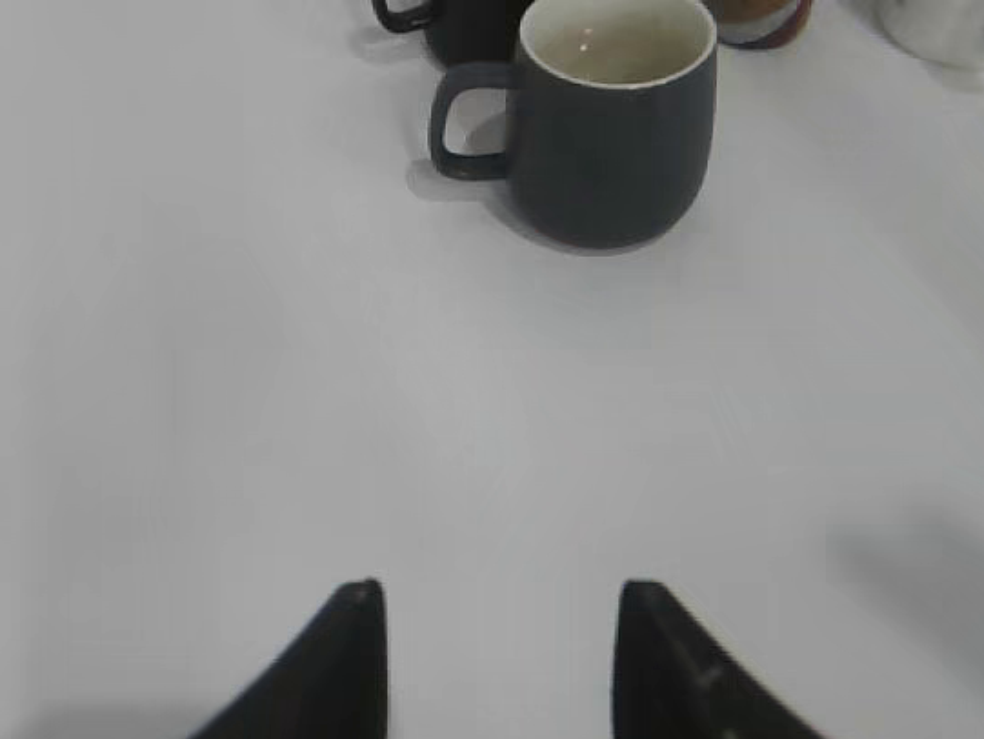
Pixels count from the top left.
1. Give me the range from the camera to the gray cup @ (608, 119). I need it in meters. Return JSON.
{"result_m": 0.341}
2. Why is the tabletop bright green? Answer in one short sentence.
The tabletop isn't green; it is a plain pale grey or white.
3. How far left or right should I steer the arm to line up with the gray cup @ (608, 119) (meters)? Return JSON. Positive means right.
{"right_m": 0.046}
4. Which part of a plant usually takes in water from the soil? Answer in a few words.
The roots.
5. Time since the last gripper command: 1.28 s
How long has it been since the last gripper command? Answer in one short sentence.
It has been 1.28 s since the last gripper command.
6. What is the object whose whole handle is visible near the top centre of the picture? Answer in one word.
Mug
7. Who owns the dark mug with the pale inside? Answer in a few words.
Can't tell from the photo.
